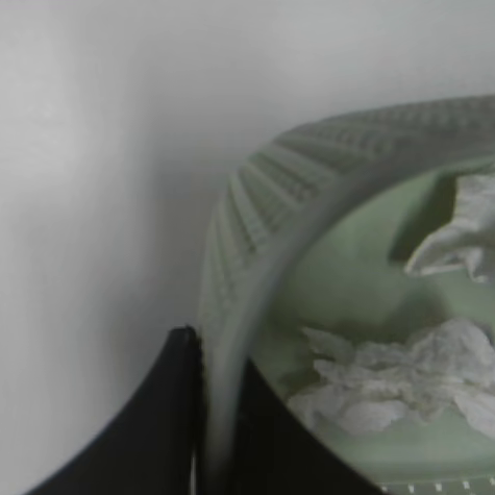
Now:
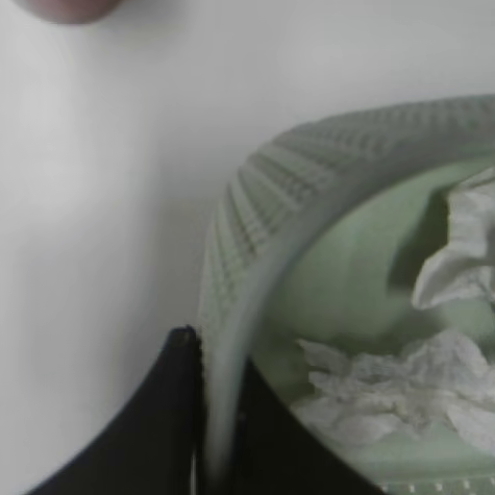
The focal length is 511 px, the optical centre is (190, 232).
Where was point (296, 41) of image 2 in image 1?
out of view
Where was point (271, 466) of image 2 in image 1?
on the gripper
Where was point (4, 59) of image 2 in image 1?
out of view
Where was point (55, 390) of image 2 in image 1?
out of view
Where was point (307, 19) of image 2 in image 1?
out of view
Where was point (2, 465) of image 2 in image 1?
out of view
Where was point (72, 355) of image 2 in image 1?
out of view
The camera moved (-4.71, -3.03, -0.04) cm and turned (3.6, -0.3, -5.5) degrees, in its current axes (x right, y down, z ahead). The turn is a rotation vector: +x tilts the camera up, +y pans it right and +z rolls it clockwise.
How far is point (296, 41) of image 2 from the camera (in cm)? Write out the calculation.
Match in image 1: out of view, so can't triangulate
Depth by eye ≈ 20.8 cm
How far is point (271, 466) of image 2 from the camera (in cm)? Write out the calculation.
Match in image 1: it moves with the camera, so can't triangulate
Depth by eye ≈ 6.8 cm
